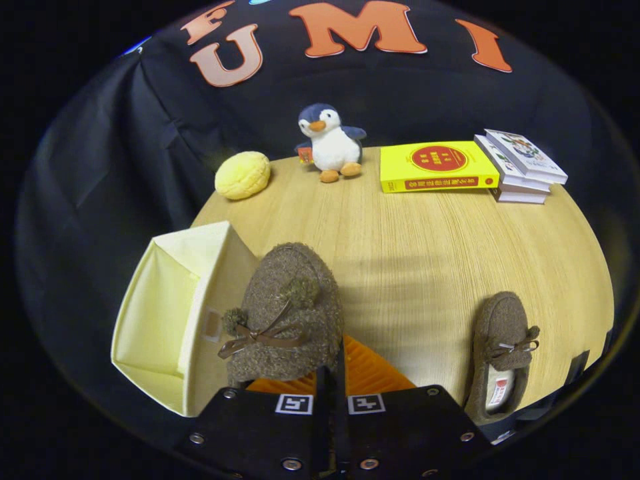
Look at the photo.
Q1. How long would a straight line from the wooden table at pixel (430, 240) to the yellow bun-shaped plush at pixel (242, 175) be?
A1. Around 48.3 centimetres, point to point.

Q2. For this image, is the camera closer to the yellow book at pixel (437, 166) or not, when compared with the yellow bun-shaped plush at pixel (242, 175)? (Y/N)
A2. Y.

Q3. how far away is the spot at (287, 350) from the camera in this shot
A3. I'd estimate 9.9 centimetres.

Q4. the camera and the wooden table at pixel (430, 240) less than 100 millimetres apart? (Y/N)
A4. N.

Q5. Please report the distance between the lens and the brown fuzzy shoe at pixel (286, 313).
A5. The brown fuzzy shoe at pixel (286, 313) sits about 11.8 centimetres away.

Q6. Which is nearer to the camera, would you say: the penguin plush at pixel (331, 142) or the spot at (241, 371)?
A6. The spot at (241, 371) is closer.

